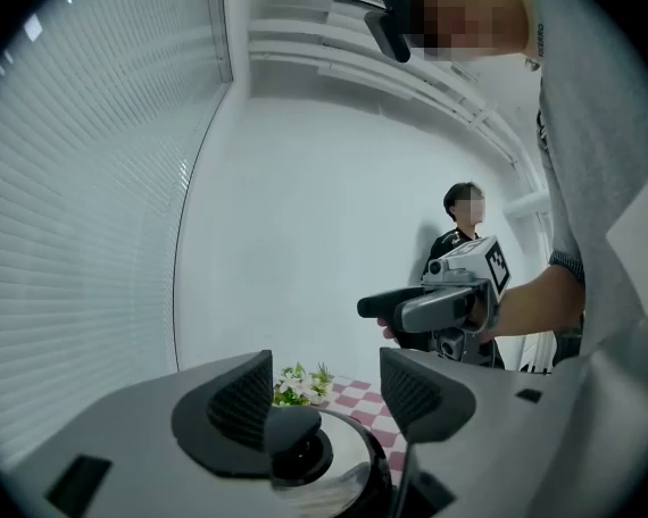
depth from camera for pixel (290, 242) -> It's roughly 33.8 in from the lens.
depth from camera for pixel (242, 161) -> It's roughly 34.2 in from the lens.
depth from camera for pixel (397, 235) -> It's roughly 38.7 in from the lens.
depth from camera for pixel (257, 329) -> It's roughly 30.0 in from the lens.
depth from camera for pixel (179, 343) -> It's roughly 17.6 in from the lens.
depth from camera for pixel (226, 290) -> It's roughly 30.0 in from the lens.
